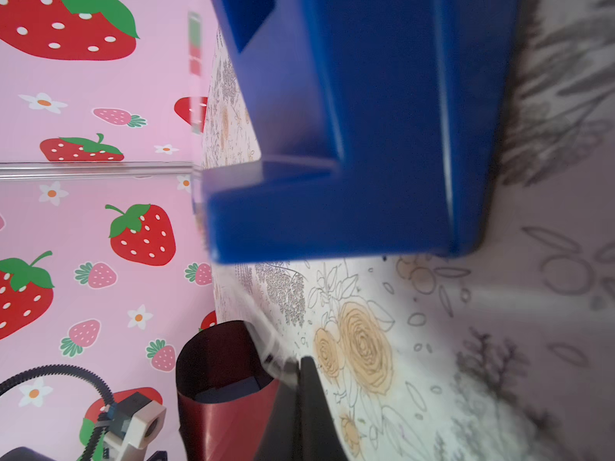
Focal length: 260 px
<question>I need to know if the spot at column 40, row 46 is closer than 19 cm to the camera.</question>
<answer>No.</answer>
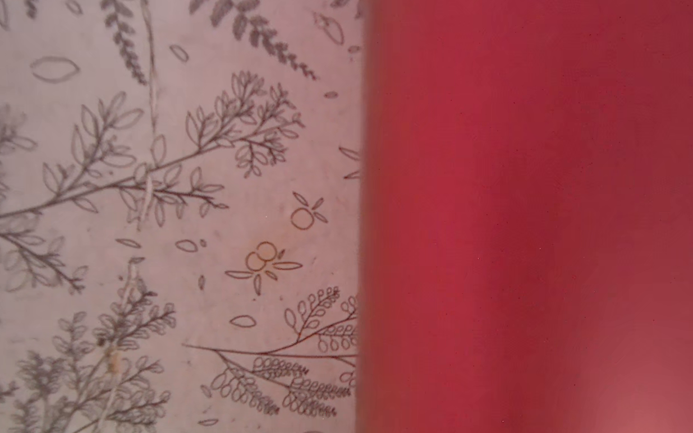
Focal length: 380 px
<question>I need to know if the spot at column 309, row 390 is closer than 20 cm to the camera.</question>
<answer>Yes.</answer>
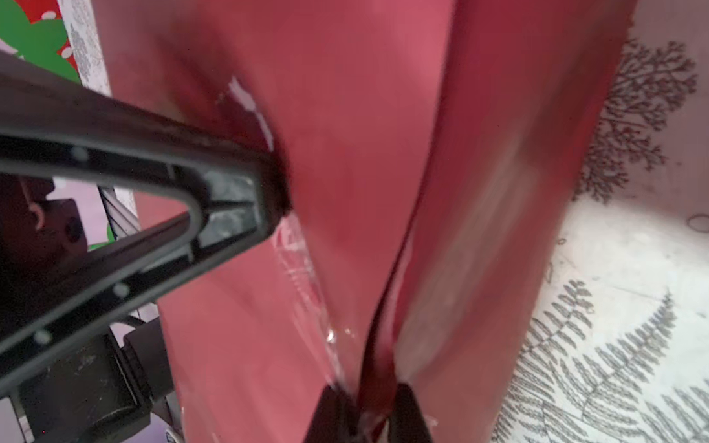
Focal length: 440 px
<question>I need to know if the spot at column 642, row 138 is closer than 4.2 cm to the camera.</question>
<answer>No.</answer>
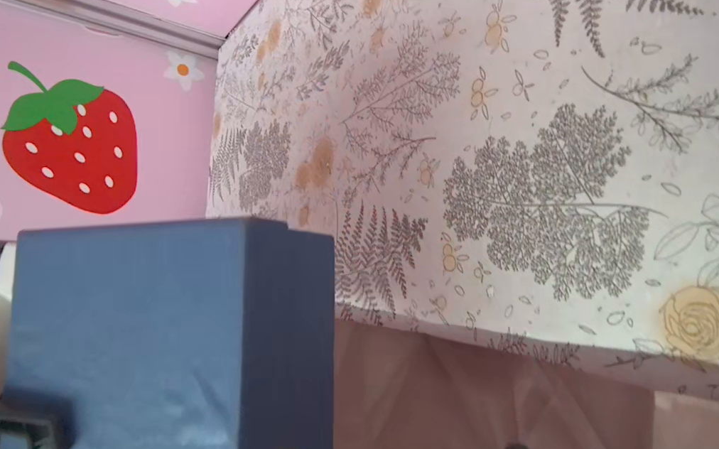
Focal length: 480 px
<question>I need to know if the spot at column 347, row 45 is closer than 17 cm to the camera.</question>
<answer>No.</answer>
